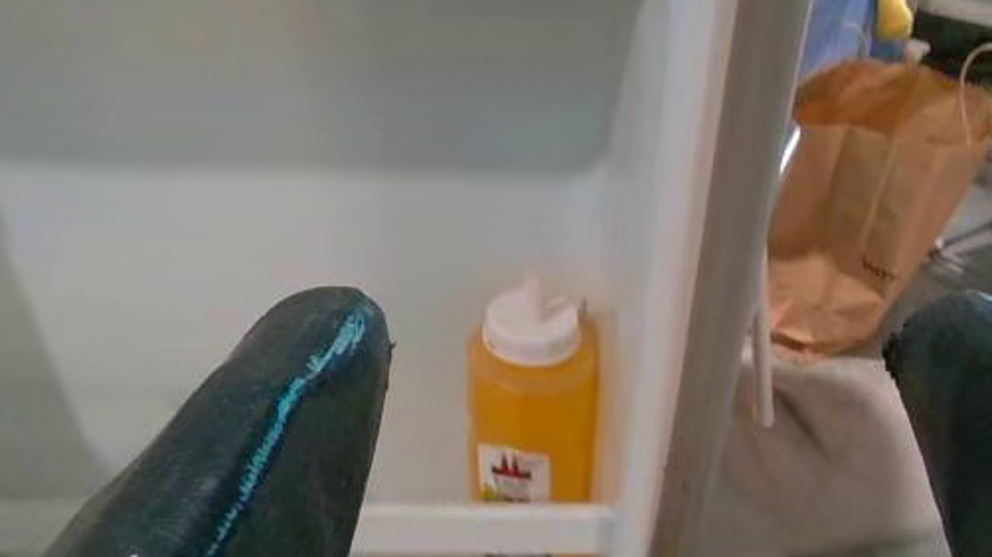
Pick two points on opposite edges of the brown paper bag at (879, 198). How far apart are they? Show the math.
Real size ~ 37.6 cm
Opposite edges: (849, 351), (907, 64)
Size in the image = sqrt((907 - 849)**2 + (351 - 64)**2) = 293 px
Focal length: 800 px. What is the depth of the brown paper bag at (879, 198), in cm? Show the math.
Depth = focal length * real size / size in the image = 800 * 37.6 / 293 = 102.7 cm
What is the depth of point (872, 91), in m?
1.030
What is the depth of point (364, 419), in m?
0.091
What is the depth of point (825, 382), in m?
0.988
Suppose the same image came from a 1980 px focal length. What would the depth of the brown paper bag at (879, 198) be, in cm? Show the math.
Depth = focal length * real size / size in the image = 1980 * 37.6 / 293 = 254.1 cm
